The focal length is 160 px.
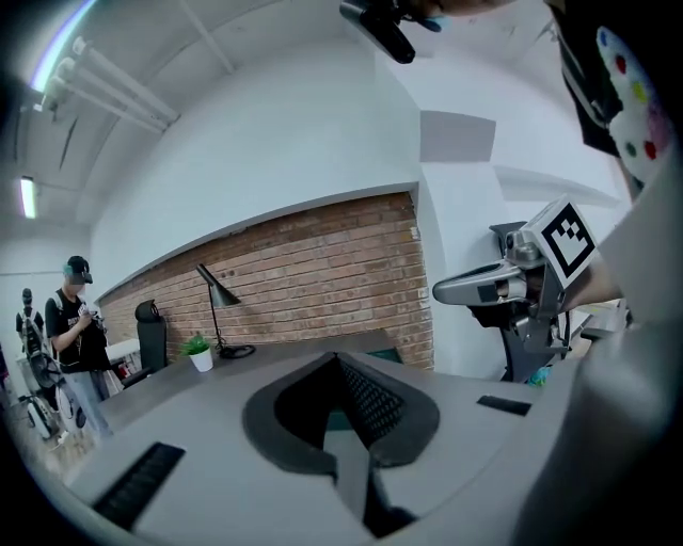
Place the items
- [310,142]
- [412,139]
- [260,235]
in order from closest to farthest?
[412,139], [310,142], [260,235]

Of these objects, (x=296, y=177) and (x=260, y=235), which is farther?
(x=260, y=235)

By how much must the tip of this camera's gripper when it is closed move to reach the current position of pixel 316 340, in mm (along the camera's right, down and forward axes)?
(-137, 315, 712)

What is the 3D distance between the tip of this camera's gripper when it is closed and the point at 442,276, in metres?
0.686

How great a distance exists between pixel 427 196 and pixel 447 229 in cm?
17.0

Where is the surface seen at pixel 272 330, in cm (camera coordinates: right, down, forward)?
(-39.5, 33.7, 87.0)

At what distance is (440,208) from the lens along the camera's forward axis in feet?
1.898

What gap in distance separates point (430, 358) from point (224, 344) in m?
1.317

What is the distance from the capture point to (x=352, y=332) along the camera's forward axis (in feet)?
2.730

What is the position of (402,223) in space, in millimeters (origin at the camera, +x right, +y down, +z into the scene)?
(325, -256, 787)

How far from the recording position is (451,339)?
23.75 inches

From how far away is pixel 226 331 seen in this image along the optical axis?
35.50 inches

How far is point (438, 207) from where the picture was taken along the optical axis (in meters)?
0.580

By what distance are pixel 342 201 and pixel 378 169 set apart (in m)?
0.227

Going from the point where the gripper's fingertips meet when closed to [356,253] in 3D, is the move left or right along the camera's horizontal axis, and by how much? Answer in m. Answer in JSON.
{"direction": "right", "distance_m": 0.077}

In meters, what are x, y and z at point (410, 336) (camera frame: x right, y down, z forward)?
(0.384, 0.352, 0.808)

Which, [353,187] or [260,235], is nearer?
[353,187]

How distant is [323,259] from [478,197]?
806mm

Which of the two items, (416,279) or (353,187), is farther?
(416,279)

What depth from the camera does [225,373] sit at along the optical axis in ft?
1.825

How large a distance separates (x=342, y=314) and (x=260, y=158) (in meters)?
0.933

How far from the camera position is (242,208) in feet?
2.324

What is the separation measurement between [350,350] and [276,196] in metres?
0.782

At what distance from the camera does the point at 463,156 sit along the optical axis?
536 millimetres

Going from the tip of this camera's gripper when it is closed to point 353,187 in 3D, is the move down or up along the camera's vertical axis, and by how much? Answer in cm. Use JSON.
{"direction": "up", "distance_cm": 43.2}

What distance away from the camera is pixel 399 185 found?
0.657 metres

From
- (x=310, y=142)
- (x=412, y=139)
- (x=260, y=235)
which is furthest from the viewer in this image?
(x=260, y=235)
